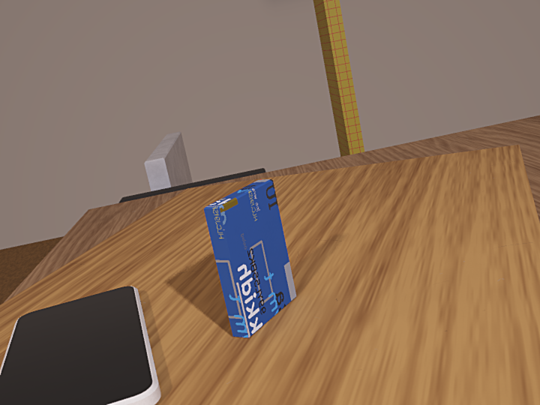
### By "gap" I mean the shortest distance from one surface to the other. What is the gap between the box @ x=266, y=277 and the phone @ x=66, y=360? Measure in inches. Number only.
1.5

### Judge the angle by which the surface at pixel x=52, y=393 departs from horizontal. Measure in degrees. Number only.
0

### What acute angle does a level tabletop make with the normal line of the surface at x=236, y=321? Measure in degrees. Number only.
0

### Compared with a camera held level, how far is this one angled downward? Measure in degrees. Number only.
13

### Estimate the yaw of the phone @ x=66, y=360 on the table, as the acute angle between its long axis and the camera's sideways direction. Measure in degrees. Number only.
75

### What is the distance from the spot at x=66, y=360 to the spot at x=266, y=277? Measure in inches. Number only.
4.1

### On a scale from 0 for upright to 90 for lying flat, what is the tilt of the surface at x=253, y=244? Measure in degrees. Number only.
0

